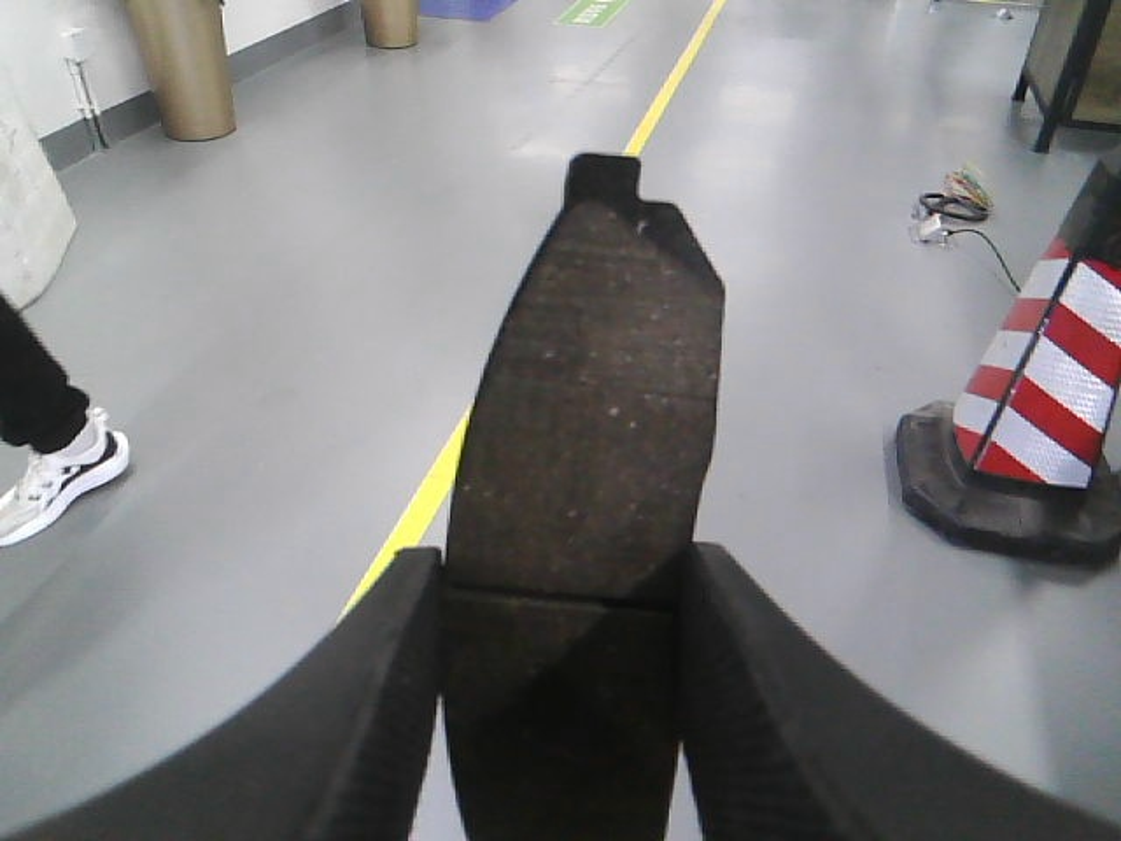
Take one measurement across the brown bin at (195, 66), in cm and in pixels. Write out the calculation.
Real size ≈ 26.0 cm
Edge pixels: (147, 73), (228, 62)
Size in the image = √((228 - 147)² + (73 - 62)²) = 82 px
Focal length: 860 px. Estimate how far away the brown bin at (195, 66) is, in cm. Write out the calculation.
Distance = focal length · real size / size in the image = 860 · 26.0 / 82 = 272.7 cm
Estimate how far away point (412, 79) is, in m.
3.661
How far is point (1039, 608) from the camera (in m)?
1.410
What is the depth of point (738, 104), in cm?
345.1
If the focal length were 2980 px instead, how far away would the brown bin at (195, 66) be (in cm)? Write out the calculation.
Distance = focal length · real size / size in the image = 2980 · 26.0 / 82 = 944.9 cm
